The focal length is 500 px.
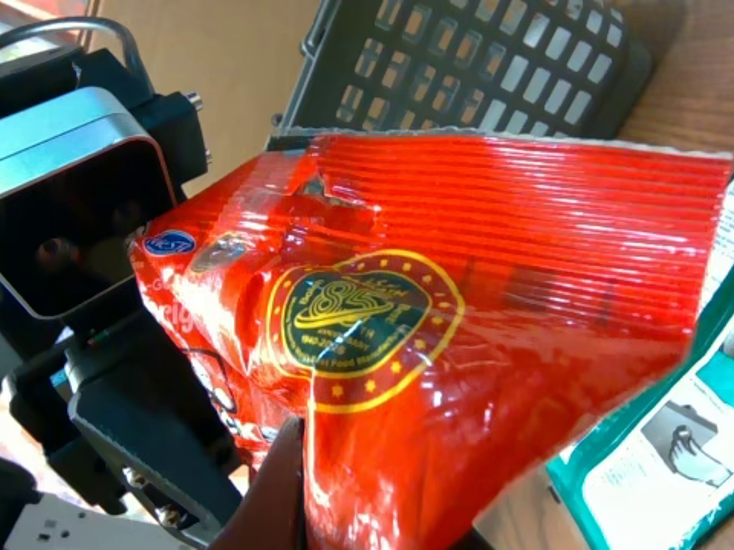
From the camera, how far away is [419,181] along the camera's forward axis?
110 mm

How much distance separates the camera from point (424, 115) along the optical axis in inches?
15.70

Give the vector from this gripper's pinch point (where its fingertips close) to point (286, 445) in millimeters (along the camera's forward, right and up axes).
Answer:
(-18, -6, 8)

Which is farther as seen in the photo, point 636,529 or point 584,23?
point 584,23

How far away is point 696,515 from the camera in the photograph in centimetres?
27.3

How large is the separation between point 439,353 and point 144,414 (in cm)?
8.2

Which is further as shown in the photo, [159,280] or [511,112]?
[511,112]

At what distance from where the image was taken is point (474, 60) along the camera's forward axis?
39.0 cm

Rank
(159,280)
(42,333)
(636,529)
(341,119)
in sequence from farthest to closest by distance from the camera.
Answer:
(341,119) > (636,529) > (42,333) > (159,280)

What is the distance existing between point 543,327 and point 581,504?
0.31 m

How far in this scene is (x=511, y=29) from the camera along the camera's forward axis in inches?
15.24

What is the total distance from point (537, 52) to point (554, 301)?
37.6cm

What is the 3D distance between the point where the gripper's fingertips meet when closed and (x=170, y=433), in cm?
4.7

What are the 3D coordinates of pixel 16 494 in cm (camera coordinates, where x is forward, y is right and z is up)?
(34.7, -25.9, -16.2)

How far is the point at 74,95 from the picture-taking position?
0.351ft

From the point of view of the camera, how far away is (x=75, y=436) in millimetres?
148

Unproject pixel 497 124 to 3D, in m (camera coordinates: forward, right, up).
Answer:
(0.415, 0.107, 0.124)

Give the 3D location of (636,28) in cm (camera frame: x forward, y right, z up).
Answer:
(48.1, 25.4, 23.3)

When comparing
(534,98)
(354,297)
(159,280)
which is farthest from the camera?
(534,98)

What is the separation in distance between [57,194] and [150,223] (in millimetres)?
21

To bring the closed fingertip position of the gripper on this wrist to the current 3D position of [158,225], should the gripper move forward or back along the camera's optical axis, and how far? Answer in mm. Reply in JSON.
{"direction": "forward", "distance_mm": 21}

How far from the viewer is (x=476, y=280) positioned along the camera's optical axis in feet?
0.30

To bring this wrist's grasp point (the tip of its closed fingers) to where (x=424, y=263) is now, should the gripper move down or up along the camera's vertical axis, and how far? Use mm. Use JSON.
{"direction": "up", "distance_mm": 37}

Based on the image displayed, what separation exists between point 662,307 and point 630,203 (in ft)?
0.07

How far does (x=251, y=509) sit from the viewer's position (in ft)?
0.20
